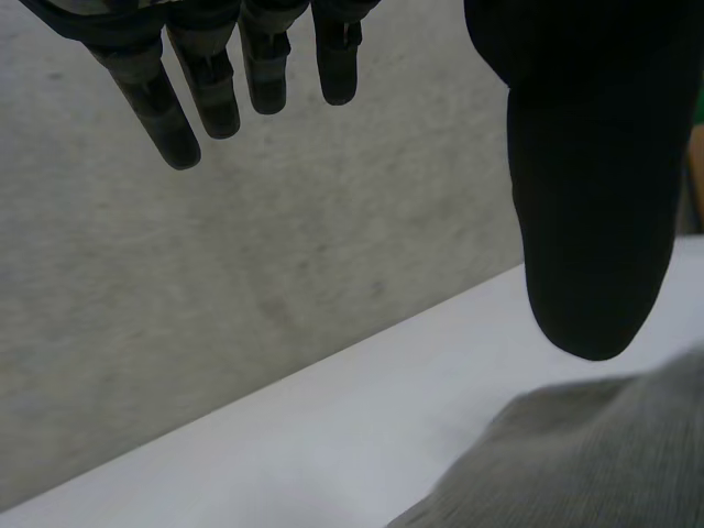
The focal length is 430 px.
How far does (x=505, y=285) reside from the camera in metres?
0.769

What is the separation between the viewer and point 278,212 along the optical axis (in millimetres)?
670

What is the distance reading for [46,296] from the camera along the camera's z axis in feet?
1.760

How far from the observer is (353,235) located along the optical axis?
72.6 cm

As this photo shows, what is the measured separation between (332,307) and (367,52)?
1.456 ft

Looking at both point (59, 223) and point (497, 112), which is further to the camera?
point (497, 112)

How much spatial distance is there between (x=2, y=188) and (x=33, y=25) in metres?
0.208

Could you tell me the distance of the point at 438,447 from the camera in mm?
368

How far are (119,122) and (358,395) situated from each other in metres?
0.476

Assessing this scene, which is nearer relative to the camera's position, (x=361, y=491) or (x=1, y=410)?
(x=361, y=491)

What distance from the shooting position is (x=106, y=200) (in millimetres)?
567

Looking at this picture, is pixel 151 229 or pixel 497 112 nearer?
pixel 151 229

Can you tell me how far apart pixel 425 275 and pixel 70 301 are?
54.8 cm

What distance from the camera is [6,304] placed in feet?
1.702

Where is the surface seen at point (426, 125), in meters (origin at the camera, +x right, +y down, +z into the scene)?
(0.135, -0.262, 0.795)

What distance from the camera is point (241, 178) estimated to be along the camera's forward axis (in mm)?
646

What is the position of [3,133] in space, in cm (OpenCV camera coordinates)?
(-42.4, -16.3, 52.1)

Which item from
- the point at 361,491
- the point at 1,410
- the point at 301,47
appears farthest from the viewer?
the point at 301,47

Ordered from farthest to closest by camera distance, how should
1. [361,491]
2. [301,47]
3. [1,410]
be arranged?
[301,47] > [1,410] > [361,491]

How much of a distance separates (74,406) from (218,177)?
0.358 metres

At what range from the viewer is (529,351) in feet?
1.609

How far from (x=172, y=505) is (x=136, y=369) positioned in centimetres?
22.9

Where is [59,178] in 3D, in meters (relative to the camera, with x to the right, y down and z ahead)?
(-0.373, -0.113, 0.545)
